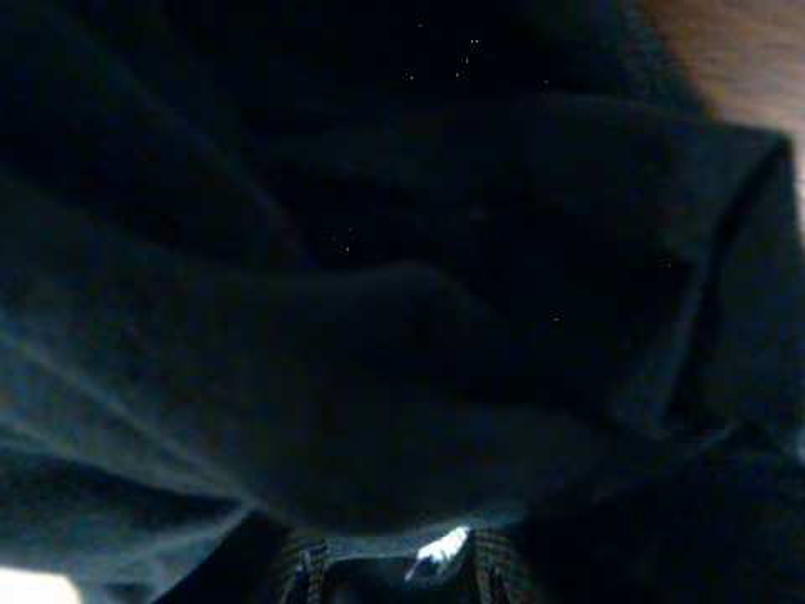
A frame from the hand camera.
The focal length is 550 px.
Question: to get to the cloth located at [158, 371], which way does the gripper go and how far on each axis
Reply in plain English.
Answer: 33mm to the left, 31mm up and 7mm back to get there.

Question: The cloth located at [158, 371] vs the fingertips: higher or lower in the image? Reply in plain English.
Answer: In the image, the cloth located at [158, 371] appears higher than the fingertips.

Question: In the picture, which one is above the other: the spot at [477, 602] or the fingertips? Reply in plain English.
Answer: The fingertips appear above the spot at [477, 602] in the picture.

